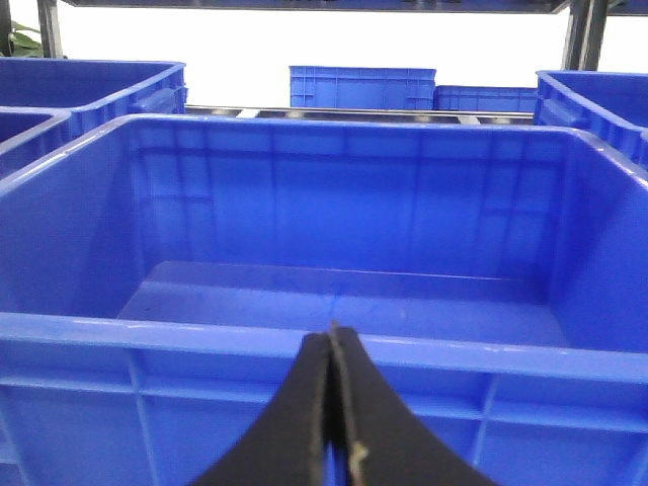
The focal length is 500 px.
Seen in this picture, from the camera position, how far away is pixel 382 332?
44.3 cm

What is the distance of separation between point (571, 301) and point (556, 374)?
29.1 centimetres

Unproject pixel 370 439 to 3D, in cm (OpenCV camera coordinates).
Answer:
(0.7, 3.0, 7.1)

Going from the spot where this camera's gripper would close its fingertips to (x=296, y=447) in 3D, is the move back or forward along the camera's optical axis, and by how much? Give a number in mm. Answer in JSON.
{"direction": "back", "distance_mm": 47}

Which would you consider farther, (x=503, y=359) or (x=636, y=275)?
(x=636, y=275)

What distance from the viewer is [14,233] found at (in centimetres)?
31.8

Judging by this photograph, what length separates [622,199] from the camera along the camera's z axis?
36.0 centimetres

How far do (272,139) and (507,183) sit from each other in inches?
8.88

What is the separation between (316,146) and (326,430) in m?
0.404

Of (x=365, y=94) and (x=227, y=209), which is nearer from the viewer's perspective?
(x=227, y=209)

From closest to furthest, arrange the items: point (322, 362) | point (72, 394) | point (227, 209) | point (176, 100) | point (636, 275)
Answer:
point (322, 362)
point (72, 394)
point (636, 275)
point (227, 209)
point (176, 100)

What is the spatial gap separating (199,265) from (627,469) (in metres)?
0.423

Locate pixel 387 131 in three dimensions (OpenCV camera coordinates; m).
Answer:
(0.061, -0.092, 0.460)

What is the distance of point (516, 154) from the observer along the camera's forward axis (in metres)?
0.460

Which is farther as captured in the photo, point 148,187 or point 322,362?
point 148,187

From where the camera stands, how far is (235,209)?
1.665 feet

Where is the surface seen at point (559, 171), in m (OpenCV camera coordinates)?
(0.217, -0.055, 0.458)

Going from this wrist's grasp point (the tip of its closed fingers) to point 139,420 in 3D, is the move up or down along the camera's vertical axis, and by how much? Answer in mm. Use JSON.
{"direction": "down", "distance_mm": 48}

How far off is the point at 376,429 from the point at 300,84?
59.15 inches

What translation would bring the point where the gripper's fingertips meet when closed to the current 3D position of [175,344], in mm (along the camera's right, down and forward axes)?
(-57, 10, 71)

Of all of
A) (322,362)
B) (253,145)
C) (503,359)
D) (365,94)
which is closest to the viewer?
(322,362)

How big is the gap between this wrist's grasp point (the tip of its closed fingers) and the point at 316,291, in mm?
382

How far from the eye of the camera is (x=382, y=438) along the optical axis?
71 millimetres

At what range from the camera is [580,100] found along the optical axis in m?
0.575

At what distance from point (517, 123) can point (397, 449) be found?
3.740ft

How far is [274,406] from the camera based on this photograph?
0.269ft

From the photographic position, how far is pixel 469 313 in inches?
18.44
